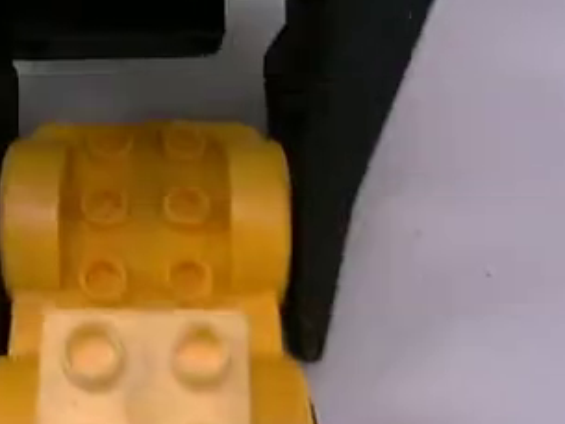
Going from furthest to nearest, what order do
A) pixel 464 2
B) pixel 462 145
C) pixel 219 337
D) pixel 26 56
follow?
1. pixel 464 2
2. pixel 462 145
3. pixel 26 56
4. pixel 219 337

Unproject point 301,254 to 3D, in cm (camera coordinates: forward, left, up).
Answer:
(14.0, -0.3, -0.8)

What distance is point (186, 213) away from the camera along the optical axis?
13.6cm

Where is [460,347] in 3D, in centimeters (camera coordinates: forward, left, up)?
(16.4, -3.8, -3.0)

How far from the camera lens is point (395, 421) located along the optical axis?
153 millimetres

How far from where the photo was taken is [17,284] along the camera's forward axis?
0.419 ft

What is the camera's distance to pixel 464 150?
0.194m

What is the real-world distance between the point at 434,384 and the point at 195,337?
0.217 ft

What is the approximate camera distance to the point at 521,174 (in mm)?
191

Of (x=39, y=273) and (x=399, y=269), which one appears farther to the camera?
(x=399, y=269)

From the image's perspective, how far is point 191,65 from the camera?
199mm

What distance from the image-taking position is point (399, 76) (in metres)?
0.131

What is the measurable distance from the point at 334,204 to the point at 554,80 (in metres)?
0.102

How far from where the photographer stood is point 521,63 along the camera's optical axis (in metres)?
0.212

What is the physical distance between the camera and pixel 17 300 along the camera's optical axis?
0.127 m

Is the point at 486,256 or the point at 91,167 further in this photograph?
the point at 486,256

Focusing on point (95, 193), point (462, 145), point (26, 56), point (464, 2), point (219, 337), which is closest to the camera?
point (219, 337)

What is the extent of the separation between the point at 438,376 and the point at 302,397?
0.050 metres

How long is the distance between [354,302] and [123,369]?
2.75 inches

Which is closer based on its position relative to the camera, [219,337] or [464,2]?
[219,337]

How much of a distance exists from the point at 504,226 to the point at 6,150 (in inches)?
4.59

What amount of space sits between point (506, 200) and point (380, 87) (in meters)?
0.070

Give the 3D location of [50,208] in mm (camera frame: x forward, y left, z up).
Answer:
(126, 41, 1)
